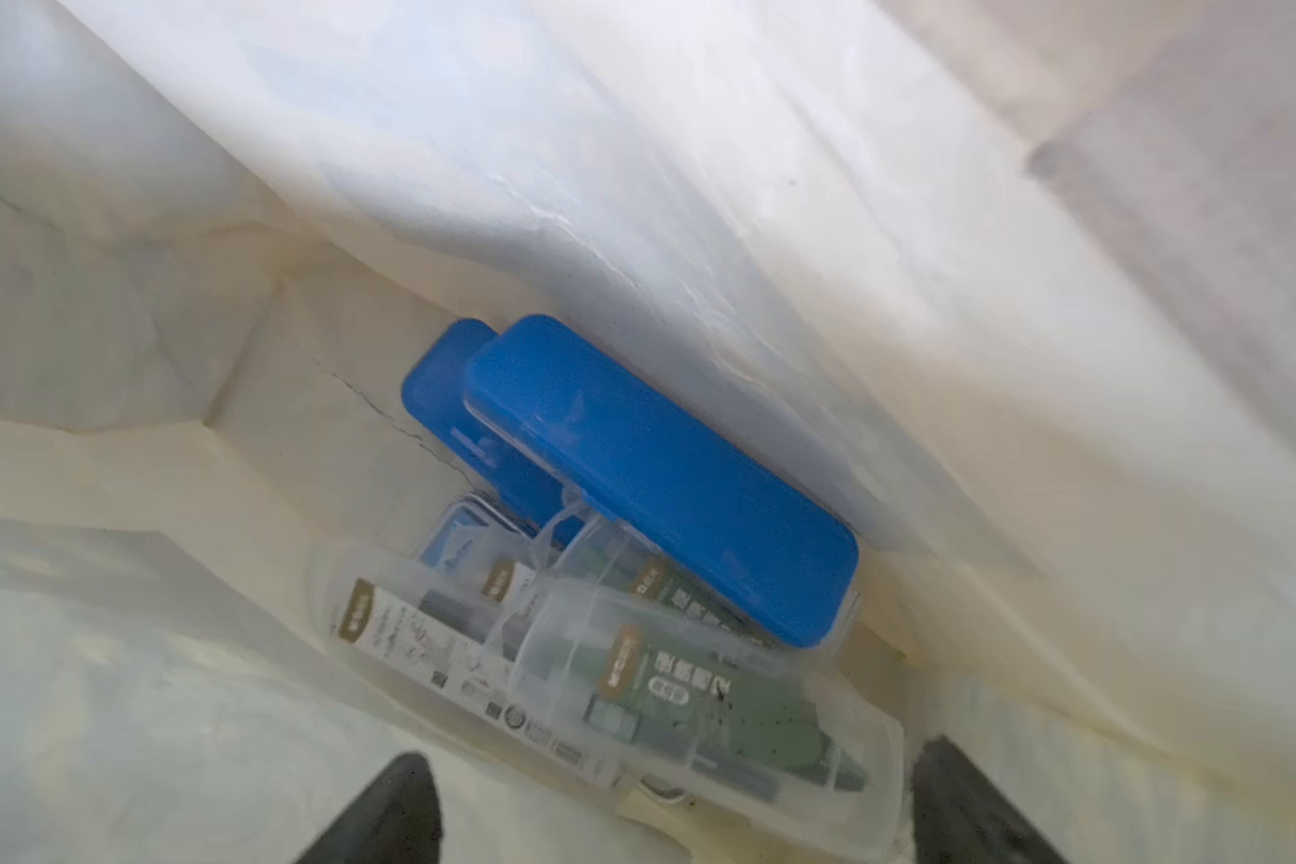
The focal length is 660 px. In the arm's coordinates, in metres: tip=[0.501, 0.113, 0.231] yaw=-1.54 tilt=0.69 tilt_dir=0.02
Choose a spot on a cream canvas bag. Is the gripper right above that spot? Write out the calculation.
Cream canvas bag: pixel (1056, 132)
Spot straight below the gripper: (673, 663)
Error right in the image ≈ 0.033 m
Error up in the image ≈ 0.063 m
Image right, in the arm's axes = (cos(yaw), sin(yaw)) = (cos(-1.54), sin(-1.54)) = (0.031, -1.000)
Image up, in the arm's axes = (-sin(yaw), cos(yaw)) = (1.000, 0.031)
Move = error right × image right + error up × image up = 0.033 × (0.031, -1.000) + 0.063 × (1.000, 0.031) = (0.064, -0.031) m
Goal = tip + move = (0.501, 0.113) + (0.064, -0.031) = (0.565, 0.082) m
Length of the move = √(0.064² + (-0.031)²) = 0.071 m
Lined up (within 0.02 m)? 0.071 ≥ 0.02, so no
